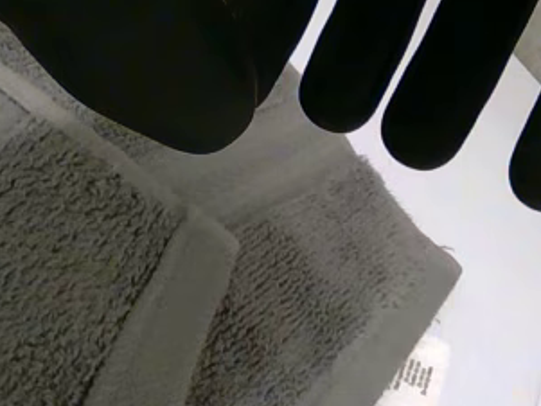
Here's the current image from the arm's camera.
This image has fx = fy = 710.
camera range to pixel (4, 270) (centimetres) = 16
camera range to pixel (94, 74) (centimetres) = 8
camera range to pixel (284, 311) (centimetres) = 22
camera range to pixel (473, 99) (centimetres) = 13
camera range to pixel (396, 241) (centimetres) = 28
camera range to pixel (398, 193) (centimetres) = 31
